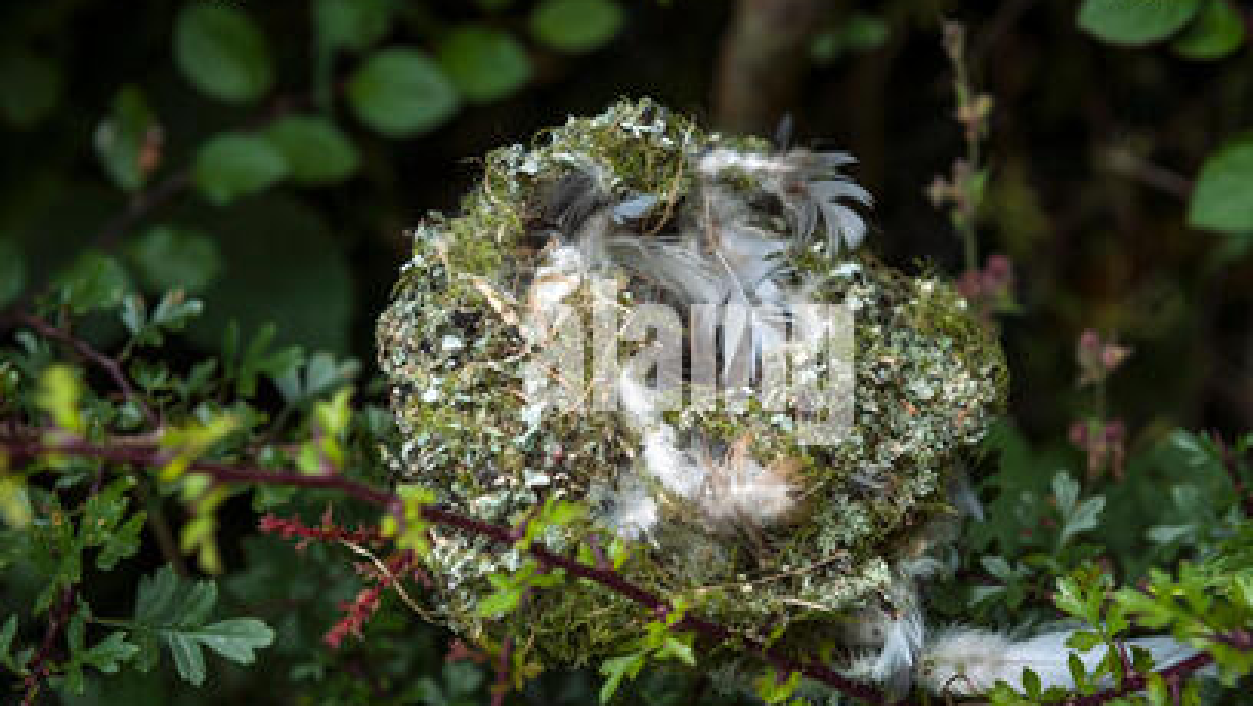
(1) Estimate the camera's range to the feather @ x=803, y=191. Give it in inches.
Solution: 15.2
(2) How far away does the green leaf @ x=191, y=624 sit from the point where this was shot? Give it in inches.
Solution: 14.6
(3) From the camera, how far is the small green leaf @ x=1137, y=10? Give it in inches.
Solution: 14.5
